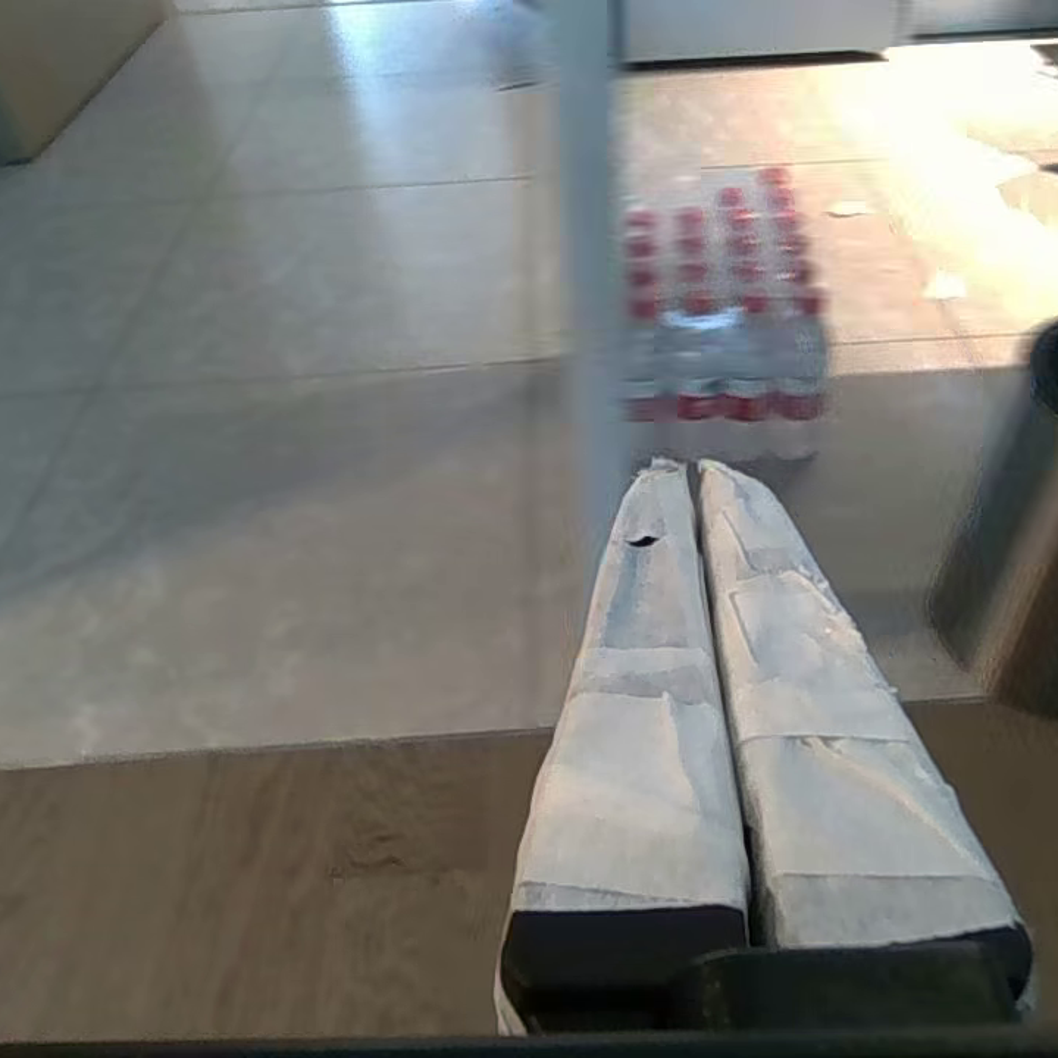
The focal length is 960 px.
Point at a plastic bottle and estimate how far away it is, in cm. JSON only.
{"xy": [805, 340], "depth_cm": 107.9}
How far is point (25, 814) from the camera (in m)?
0.871
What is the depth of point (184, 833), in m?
0.853
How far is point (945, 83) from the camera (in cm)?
210.7
